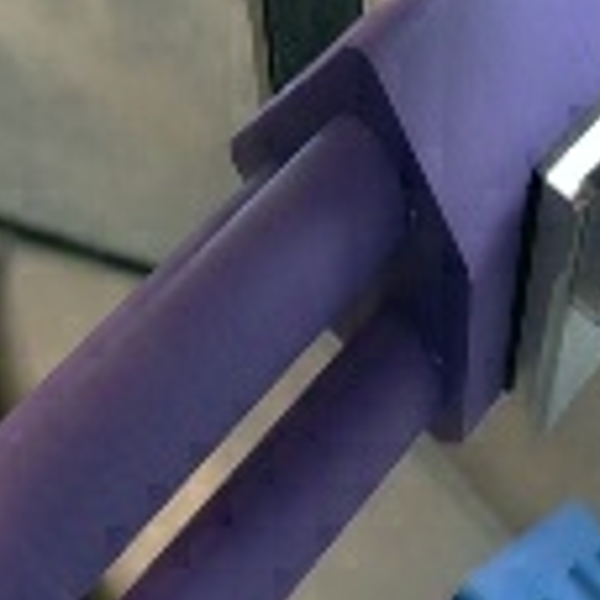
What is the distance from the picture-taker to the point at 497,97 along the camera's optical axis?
0.345ft

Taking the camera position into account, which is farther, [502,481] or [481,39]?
[502,481]

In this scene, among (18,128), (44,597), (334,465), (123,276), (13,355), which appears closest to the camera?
(44,597)

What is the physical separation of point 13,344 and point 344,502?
0.295 feet

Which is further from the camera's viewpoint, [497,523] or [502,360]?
[497,523]

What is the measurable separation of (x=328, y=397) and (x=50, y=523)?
0.139 feet

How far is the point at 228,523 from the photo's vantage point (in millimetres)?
109

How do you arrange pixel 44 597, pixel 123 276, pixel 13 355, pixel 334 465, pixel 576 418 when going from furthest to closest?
pixel 576 418, pixel 123 276, pixel 13 355, pixel 334 465, pixel 44 597

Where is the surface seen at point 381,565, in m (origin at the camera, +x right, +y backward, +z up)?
(0.039, -0.380, -0.094)

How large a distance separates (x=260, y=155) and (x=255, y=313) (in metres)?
0.029

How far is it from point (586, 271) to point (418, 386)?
0.027 meters

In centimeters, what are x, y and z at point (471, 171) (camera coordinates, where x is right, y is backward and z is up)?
(2.2, -10.3, 1.2)

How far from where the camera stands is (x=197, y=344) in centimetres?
9.5

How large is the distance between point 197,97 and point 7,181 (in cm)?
15.9

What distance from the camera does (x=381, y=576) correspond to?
1.223 ft

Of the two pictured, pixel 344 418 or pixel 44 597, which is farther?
pixel 344 418

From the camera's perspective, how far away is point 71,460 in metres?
0.089

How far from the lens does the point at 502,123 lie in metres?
0.106

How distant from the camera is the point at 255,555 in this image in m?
0.107

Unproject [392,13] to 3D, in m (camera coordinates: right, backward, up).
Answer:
(0.011, -0.103, 0.026)

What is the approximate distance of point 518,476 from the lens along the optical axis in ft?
1.756

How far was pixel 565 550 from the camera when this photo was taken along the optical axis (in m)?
0.389
